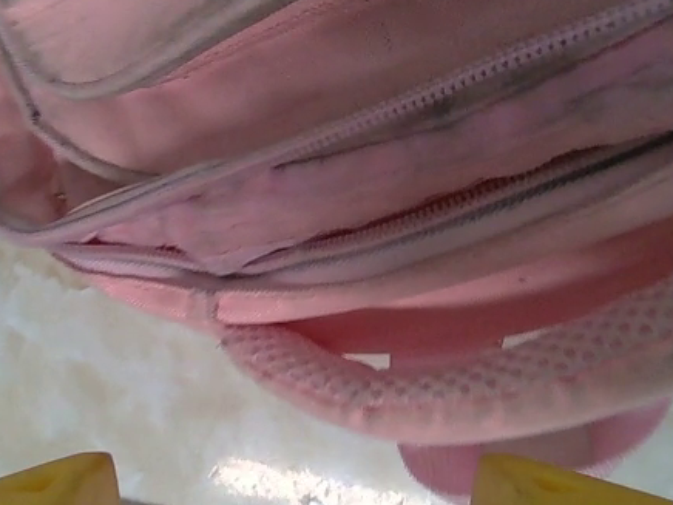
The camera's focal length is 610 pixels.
**Is it the case that the point at <130, 371> lies farther from the camera than the point at <372, 292>? Answer in JSON.**
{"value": true}

**Guess how far the point at <625, 335> is from the lens. (Unit: millimeters) Answer in JSON.**
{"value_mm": 116}

**Depth of the point at <541, 269> from the viewer, in millimeters? Answer in JSON.**
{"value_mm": 132}

**Please report the distance between the lens and the point at <402, 263>. (Unit: millimeters) Answer in JSON.**
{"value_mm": 131}

**What's the z-distance of the point at <343, 178> from the camera, in millimeters? Answer in JSON.**
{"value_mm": 130}

**i need the depth for the point at <456, 179>
(Unit: millimeters) Answer in JSON.**
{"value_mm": 123}

**Length of the straight line joining the point at <372, 292> and the point at <625, 335>, in millimeters? Answer in JSON.**
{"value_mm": 50}

